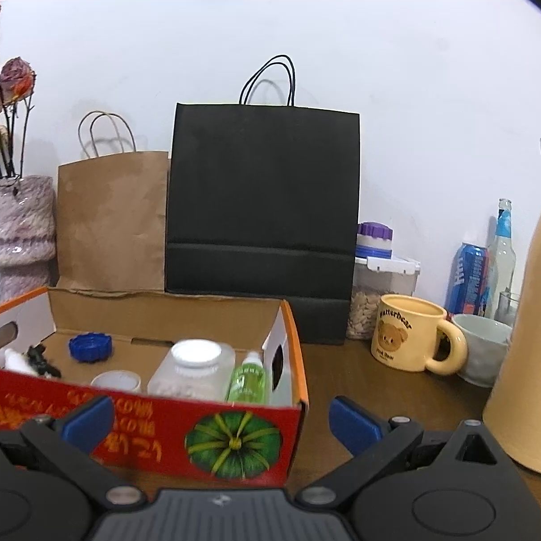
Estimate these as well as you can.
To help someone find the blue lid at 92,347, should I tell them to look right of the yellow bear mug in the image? no
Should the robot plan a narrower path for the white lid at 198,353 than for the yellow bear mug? yes
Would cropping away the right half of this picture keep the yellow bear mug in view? no
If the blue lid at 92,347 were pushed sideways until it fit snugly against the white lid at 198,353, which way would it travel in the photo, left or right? right
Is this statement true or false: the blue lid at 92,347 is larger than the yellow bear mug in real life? false
